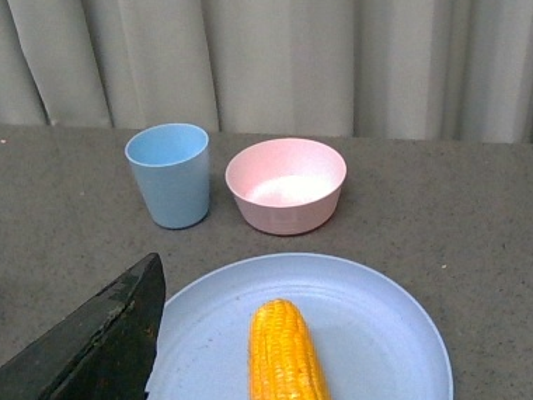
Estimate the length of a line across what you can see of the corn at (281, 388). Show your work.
True size ≈ 4.8 cm
Edge pixels: (249, 393), (326, 383)
Size in the image = √((326 − 249)² + (393 − 383)²) = 78 px
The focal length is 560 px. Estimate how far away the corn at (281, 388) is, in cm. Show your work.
Depth = focal length × true size / size in the image = 560 × 4.8 / 78 = 34.5 cm
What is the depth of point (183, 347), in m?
0.412
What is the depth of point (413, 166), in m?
0.649
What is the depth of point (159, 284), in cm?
9.7
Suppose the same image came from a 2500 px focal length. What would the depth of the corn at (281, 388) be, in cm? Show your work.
Depth = focal length × true size / size in the image = 2500 × 4.8 / 78 = 153.8 cm
